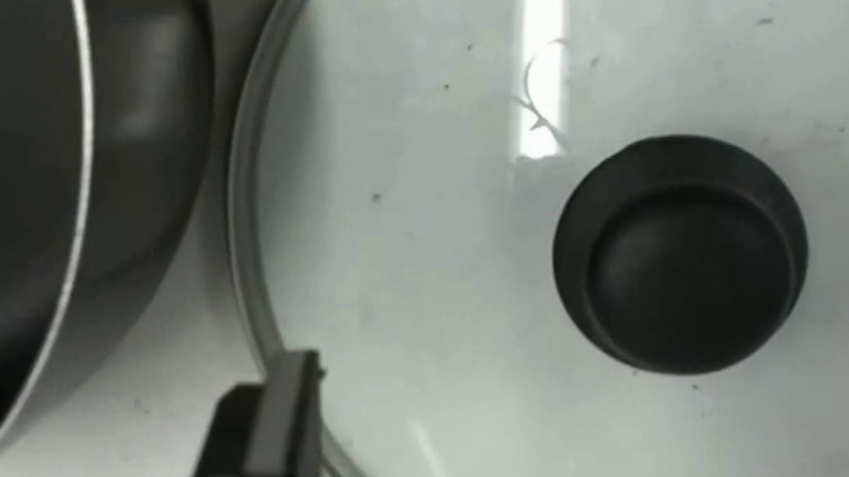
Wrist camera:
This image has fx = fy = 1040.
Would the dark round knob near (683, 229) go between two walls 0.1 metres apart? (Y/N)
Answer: Y
